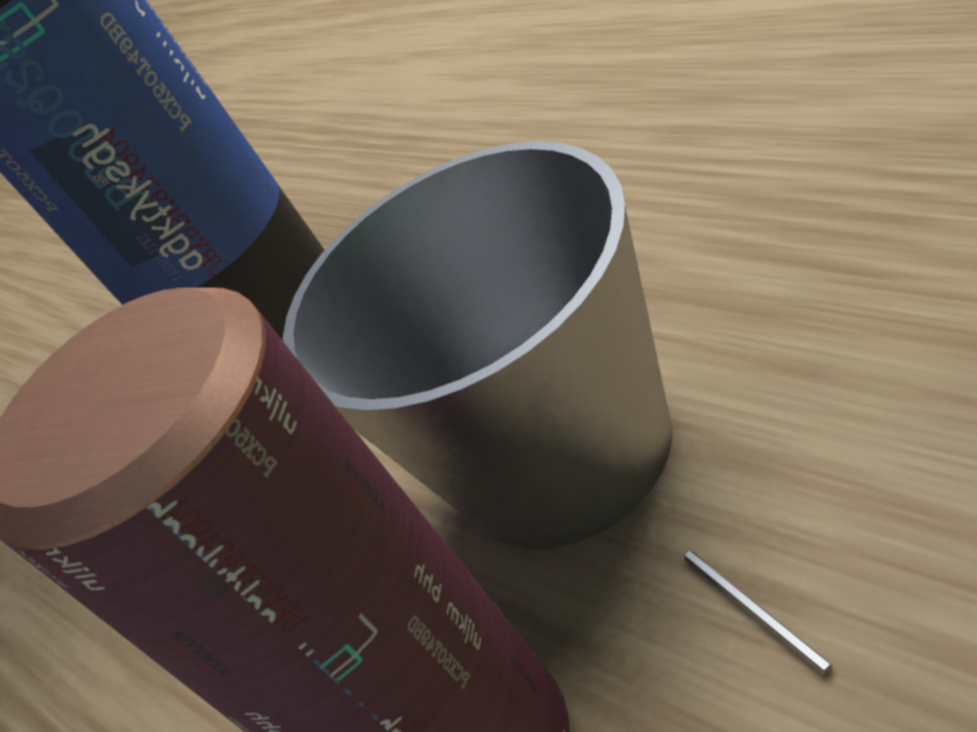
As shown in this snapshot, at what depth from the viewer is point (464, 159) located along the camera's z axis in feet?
0.943

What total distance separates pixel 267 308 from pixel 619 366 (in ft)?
0.625

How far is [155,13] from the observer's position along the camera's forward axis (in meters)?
0.362

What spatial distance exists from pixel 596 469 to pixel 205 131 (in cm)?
19.7

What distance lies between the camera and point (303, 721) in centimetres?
18.6

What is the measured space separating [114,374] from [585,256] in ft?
0.491

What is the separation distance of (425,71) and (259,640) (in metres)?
0.396

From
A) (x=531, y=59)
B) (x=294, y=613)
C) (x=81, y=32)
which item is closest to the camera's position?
(x=294, y=613)

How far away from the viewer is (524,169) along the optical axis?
0.282 meters

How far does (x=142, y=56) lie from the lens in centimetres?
34.7

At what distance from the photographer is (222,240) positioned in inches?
14.91

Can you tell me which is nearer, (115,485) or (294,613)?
(115,485)

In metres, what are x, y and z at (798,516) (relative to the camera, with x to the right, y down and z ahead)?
(0.075, 0.036, 0.257)

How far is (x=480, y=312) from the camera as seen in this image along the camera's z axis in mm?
310

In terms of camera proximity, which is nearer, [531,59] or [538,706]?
[538,706]

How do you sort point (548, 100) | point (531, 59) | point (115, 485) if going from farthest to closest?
point (531, 59)
point (548, 100)
point (115, 485)

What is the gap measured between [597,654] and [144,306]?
138mm

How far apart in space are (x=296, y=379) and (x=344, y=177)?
0.322m

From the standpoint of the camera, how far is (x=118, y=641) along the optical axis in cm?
33.3

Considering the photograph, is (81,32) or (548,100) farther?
(548,100)

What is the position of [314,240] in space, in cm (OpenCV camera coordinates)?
(-6.9, -5.0, 42.3)

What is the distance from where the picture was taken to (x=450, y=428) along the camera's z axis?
23.4cm

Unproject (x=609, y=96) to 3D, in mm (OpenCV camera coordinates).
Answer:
(48, -108, 428)
